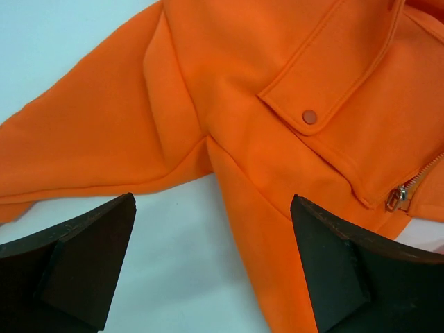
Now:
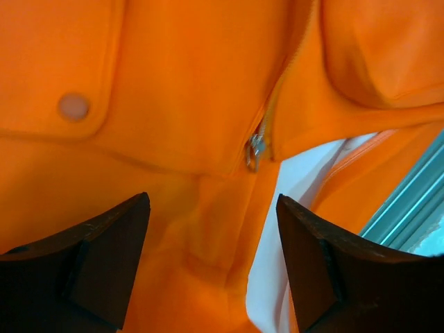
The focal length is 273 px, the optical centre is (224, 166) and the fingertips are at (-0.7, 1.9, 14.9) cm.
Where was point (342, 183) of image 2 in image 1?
out of view
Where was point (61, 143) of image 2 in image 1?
[292, 131]
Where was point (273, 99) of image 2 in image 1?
[427, 168]
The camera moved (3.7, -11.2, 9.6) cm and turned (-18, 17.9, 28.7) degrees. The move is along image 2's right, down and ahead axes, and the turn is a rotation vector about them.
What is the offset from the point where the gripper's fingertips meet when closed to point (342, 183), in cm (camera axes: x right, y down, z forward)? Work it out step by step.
Match in image 1: out of view, so can't triangulate
Estimated depth ≈ 22.0 cm
Right of the camera = (x − centre x) × depth ÷ focal length = (342 − 224) × 22.0 ÷ 273 = 9.5 cm
Down from the camera = (y − centre y) × depth ÷ focal length = (183 − 166) × 22.0 ÷ 273 = 1.4 cm
From the fingertips = (right, down, depth) − fingertips = (9.5, 1.4, 22.0) − (-0.7, 1.9, 14.9) = (10.2, -0.5, 7.1) cm
Between the fingers? no
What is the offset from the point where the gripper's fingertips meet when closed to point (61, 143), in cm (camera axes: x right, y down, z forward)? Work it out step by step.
Match in image 1: (292, 131)
Lens distortion: small
Without the rotation = (292, 131) rotated by (18, -17.9, -28.7) degrees = (161, 31)
Parallax in y = 31 − 143 = -112 px
Pixels from centre = 31 − 166 = -135 px
Depth = (focal length × move down − pixels from centre × move ahead) ÷ parallax = (273 × (-11.2) − (-135) × 9.6) ÷ (-112) = (-3057.6 − (-1296)) ÷ (-112) = -1761.6 ÷ (-112) = 15.7 cm
Right of the camera = (x − centre x) × depth ÷ focal length = (61 − 224) × 15.7 ÷ 273 = -9.4 cm
Down from the camera = (y − centre y) × depth ÷ focal length = (143 − 166) × 15.7 ÷ 273 = -1.3 cm
From the fingertips = (right, down, depth) − fingertips = (-9.4, -1.3, 15.7) − (-0.7, 1.9, 14.9) = (-8.7, -3.2, 0.8) cm
Between the fingers? no
